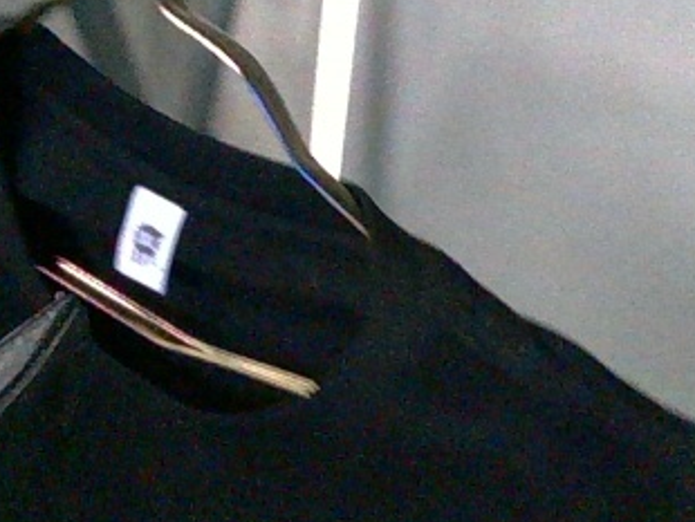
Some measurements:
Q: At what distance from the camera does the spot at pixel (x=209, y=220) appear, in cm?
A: Its depth is about 28.3 cm.
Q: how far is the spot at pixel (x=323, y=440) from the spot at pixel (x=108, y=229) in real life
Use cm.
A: Estimated: 9.7 cm.
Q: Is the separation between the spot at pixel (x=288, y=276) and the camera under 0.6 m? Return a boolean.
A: True
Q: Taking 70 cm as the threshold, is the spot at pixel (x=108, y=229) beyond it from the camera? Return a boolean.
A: False
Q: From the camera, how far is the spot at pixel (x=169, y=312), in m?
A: It's roughly 0.286 m from the lens.
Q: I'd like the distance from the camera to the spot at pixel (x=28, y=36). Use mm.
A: The camera is 316 mm from the spot at pixel (x=28, y=36).
